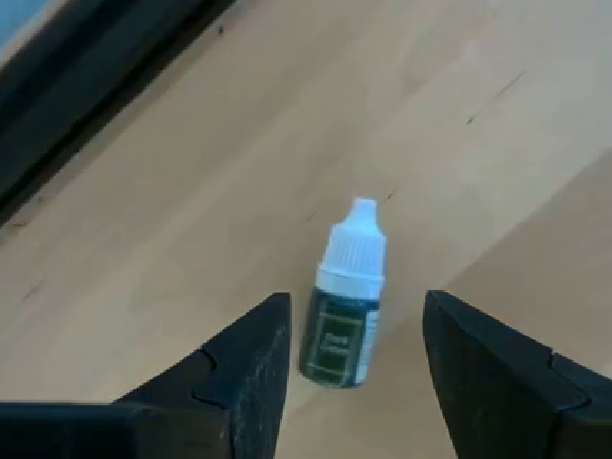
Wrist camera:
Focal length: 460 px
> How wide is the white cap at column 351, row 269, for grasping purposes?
14 millimetres
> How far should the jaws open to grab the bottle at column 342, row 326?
16 millimetres
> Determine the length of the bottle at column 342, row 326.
50 millimetres
